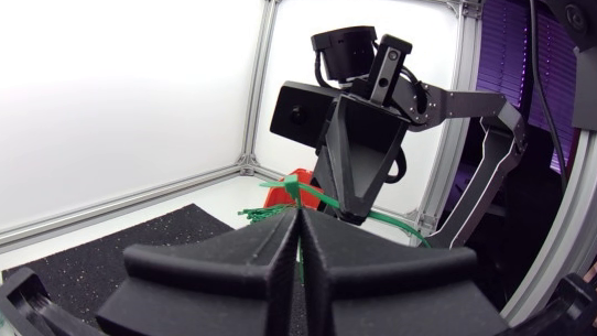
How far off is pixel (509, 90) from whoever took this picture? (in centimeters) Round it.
166 cm

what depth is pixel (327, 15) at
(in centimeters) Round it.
76 cm

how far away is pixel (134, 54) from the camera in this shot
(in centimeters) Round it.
49 cm

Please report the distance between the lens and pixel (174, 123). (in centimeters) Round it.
69 cm

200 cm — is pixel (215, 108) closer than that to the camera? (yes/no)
yes

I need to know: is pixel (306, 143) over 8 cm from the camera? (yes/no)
yes

